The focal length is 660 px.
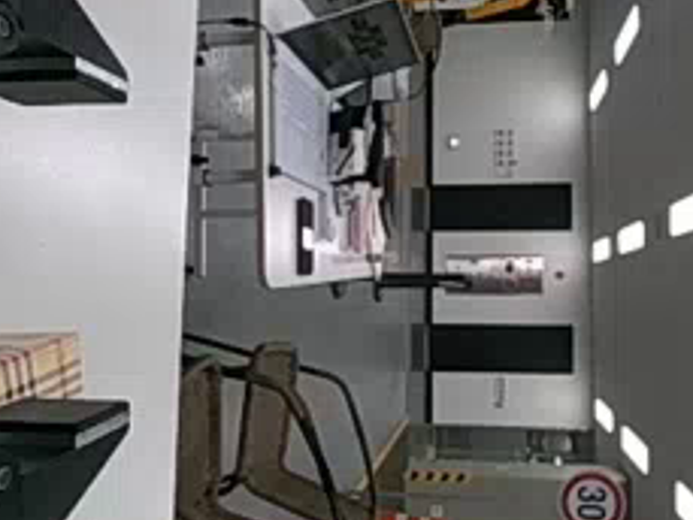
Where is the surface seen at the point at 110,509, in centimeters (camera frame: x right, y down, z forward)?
(-17.2, 18.4, 50.5)

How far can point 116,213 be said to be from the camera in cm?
51.3

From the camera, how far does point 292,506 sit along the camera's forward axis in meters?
1.845

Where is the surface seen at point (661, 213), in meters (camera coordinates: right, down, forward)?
(2.941, -0.439, 5.867)

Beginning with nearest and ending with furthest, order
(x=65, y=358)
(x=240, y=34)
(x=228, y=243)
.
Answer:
(x=65, y=358) < (x=240, y=34) < (x=228, y=243)

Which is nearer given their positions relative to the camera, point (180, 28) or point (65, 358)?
point (65, 358)

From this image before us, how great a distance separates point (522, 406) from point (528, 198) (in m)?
2.979

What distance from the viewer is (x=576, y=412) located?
29.799ft

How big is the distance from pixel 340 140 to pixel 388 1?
40.8 centimetres

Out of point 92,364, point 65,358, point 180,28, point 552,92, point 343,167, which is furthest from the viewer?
point 552,92

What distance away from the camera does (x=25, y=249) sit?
1.365 ft

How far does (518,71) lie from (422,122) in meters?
1.519

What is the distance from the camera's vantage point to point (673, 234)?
543.6 centimetres

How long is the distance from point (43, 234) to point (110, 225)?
75 millimetres

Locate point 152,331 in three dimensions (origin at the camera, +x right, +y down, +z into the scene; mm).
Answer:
(-159, 59, 565)

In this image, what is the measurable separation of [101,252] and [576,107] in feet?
30.163

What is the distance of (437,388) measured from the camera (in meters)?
9.451

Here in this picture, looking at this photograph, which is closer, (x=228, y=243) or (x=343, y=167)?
(x=343, y=167)

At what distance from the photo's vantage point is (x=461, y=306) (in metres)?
9.313

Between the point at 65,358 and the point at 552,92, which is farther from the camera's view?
the point at 552,92

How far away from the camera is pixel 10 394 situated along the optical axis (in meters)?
0.253

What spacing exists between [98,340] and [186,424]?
1054mm

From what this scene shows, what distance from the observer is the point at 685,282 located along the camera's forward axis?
202.44 inches
